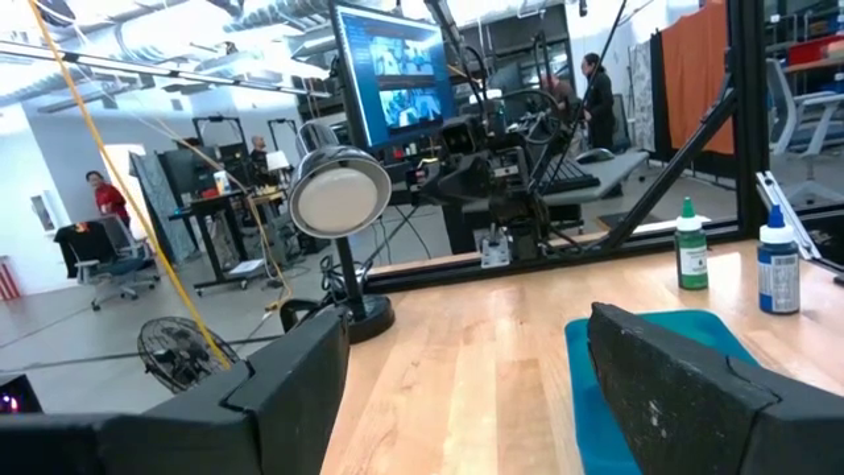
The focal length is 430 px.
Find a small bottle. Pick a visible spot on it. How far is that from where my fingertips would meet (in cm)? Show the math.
Where the fingertips would meet: pixel (465, 316), depth ≈ 11.0 cm
Small bottle: pixel (778, 255), depth ≈ 45.0 cm
Ahead = object depth − fingertip depth = 45.0 − 11.0 = 34.0 cm
Right of the fingertips ≈ 36.6 cm
Down from the fingertips ≈ -0.5 cm
Total distance = √(ahead² + right² + down²) = √(34.0² + 36.6² + (-0.5)²) = 50.0 cm
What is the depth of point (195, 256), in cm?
422.0
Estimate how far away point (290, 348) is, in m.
0.079
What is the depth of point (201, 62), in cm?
461.2
